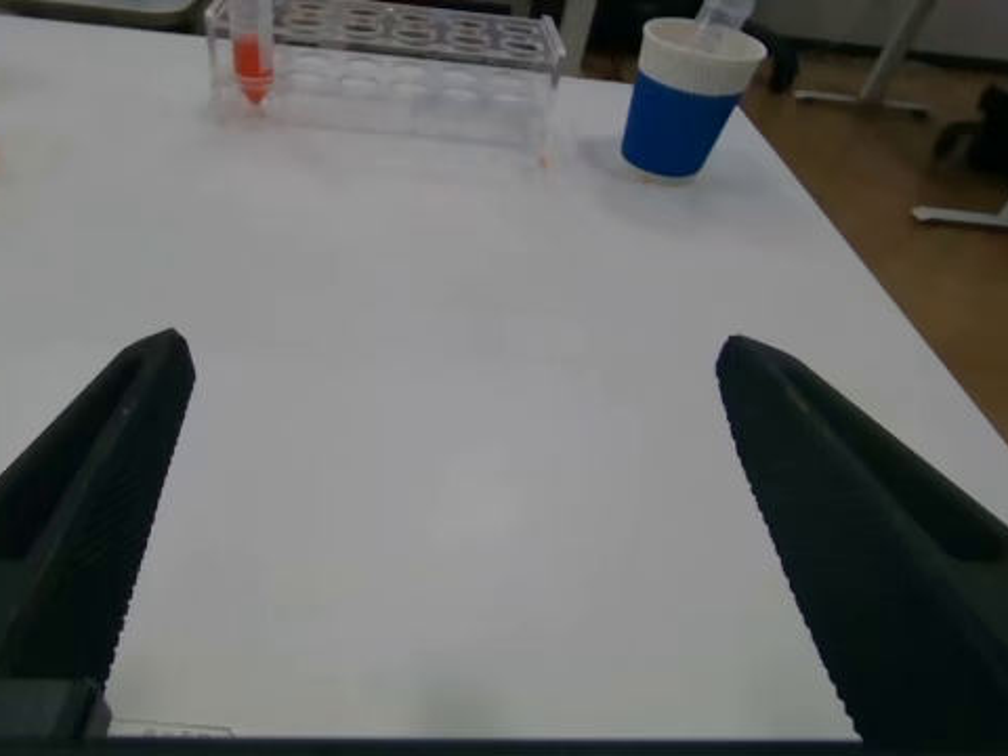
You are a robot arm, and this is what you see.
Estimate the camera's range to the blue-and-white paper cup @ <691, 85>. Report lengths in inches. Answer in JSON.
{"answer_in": 17.0}

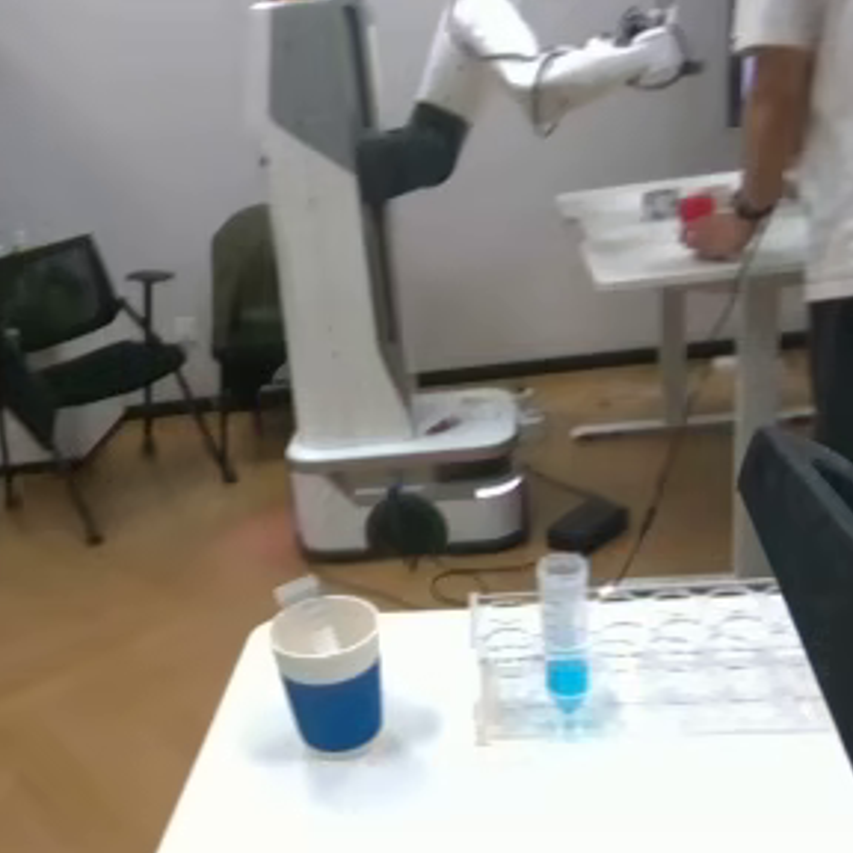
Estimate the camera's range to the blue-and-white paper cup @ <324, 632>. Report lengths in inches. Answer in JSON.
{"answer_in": 26.3}

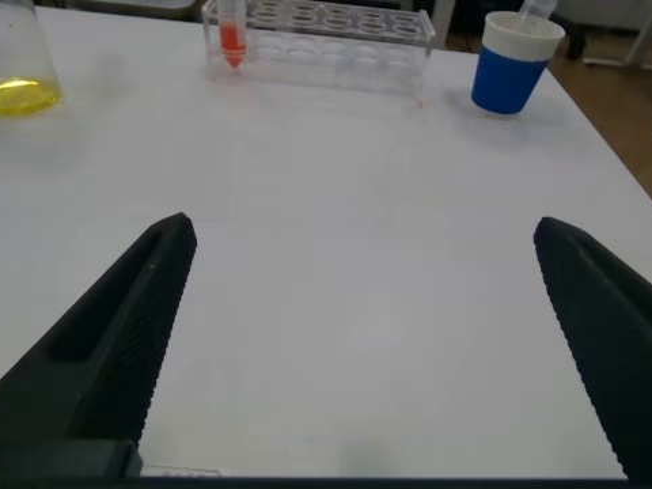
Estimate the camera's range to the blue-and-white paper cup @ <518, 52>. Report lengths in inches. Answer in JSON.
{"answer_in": 16.9}

